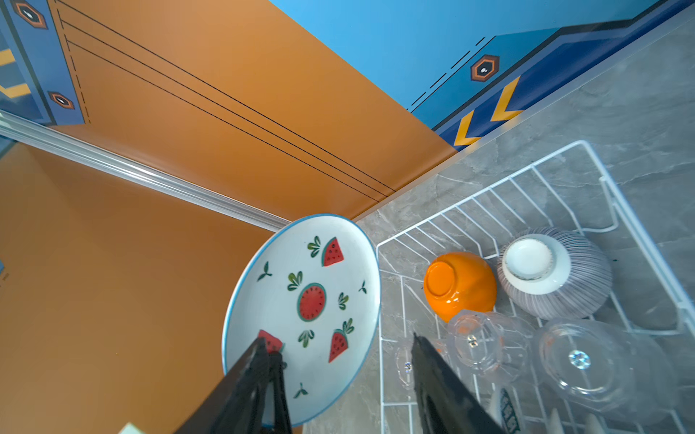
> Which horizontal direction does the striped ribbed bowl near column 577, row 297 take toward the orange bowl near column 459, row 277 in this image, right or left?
left
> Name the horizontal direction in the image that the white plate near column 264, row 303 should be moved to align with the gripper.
right
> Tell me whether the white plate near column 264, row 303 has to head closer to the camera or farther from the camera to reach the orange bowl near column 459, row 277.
farther
